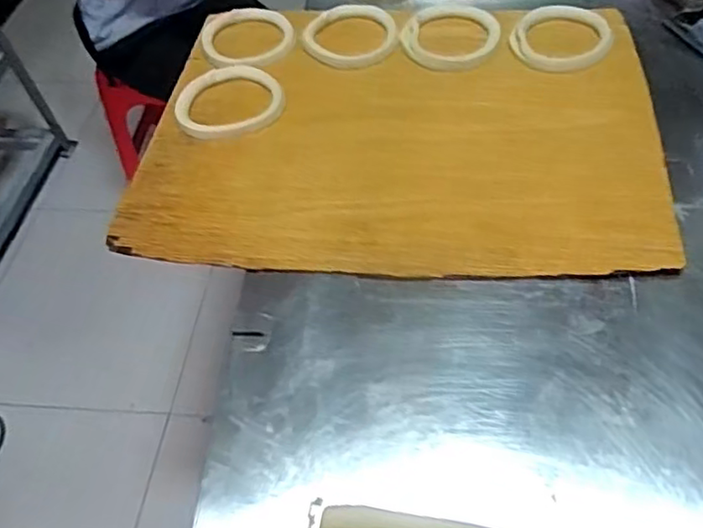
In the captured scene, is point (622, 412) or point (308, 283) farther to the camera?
point (308, 283)

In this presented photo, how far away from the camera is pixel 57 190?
205.0 cm

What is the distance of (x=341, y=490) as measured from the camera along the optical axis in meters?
0.625

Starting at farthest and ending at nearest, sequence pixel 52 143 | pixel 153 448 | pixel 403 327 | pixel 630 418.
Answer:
pixel 52 143
pixel 153 448
pixel 403 327
pixel 630 418

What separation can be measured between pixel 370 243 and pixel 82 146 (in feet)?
5.671

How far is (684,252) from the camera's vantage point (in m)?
0.723

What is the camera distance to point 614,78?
908 mm

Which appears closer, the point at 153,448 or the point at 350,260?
the point at 350,260

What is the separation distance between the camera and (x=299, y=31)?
3.366 feet

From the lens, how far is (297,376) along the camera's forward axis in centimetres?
68.4

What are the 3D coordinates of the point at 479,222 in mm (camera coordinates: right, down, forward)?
(161, -54, 781)

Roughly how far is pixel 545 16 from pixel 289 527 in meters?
0.832

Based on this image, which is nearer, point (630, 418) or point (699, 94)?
point (630, 418)

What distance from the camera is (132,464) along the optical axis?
1493 mm

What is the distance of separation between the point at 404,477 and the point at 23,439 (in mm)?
1271

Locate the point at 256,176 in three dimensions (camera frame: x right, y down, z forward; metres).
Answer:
(-0.130, -0.120, 0.853)

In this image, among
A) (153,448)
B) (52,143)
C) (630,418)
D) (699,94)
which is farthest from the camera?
(52,143)

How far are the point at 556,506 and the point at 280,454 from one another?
0.867 feet

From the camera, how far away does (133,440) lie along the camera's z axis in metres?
1.514

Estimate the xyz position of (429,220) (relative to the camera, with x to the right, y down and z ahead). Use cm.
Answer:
(9.9, -5.7, 79.4)

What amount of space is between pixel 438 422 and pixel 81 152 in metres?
1.917

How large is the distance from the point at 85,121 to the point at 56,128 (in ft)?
0.331

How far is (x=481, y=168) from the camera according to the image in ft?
2.724
